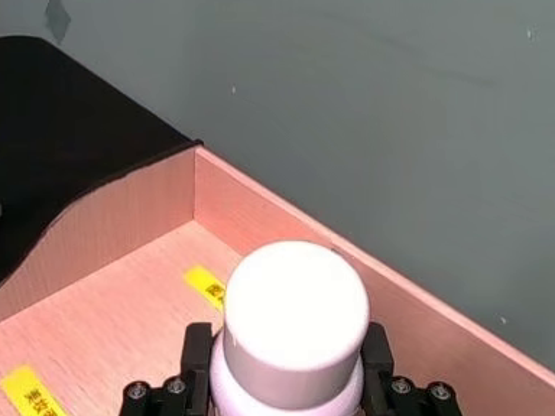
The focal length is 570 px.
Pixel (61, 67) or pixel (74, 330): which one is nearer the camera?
Pixel (74, 330).

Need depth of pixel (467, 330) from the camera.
24.0 cm.

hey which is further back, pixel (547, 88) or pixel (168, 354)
Pixel (547, 88).

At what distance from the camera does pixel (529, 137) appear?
34.3 cm.

